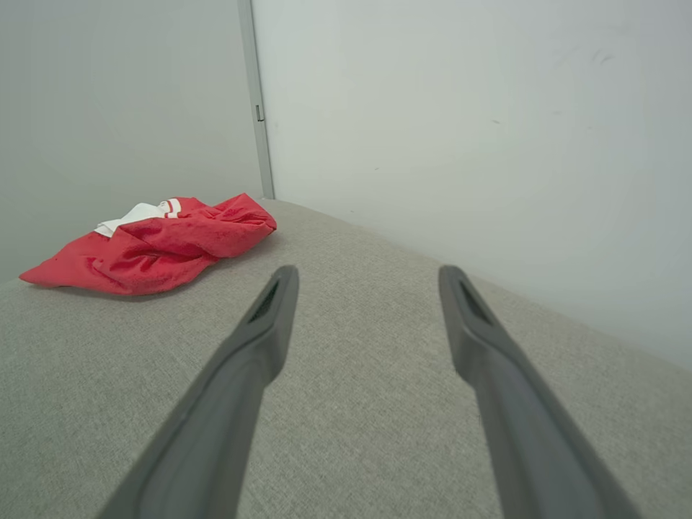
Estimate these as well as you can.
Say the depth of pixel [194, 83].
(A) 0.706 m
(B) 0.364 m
A
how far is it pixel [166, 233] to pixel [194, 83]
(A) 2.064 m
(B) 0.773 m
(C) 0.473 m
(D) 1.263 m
C
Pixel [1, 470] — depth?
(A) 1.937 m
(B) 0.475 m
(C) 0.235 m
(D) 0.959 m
C
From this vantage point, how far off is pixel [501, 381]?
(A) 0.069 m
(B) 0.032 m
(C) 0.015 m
A
